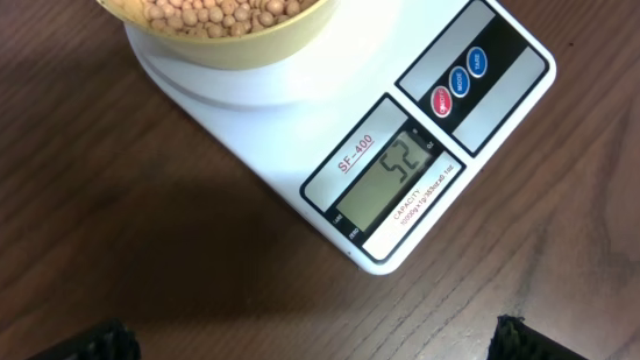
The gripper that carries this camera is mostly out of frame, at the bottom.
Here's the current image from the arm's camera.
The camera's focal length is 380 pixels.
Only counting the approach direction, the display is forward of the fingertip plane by 108 millimeters.
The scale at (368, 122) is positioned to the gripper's right.
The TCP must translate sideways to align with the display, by 43 millimeters to the right.
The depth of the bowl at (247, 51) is 149 millimeters.
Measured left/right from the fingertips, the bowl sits 27 millimeters to the left.
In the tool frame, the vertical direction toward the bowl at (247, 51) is up.
